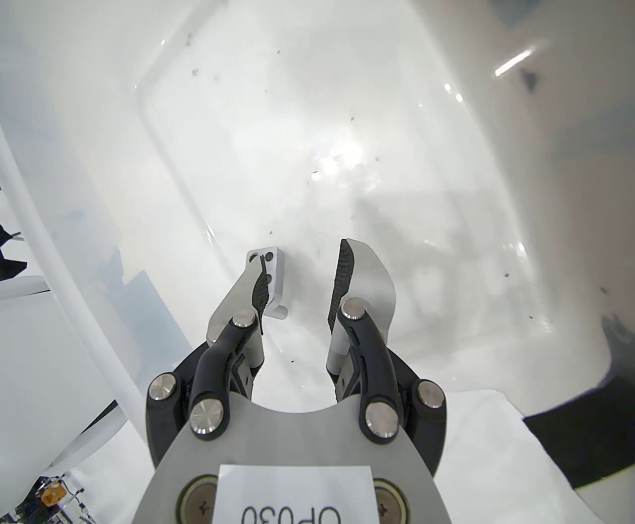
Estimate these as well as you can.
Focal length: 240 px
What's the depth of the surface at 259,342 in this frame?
roughly 8.9cm

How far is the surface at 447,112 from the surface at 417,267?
roughly 8.1cm

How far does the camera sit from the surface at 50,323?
roughly 24.4cm

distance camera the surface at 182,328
roughly 23.1cm

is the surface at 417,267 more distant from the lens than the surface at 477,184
yes

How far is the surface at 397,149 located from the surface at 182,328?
roughly 23.6cm

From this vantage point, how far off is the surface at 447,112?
roughly 11.0cm

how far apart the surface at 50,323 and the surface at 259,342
roughly 30.0cm

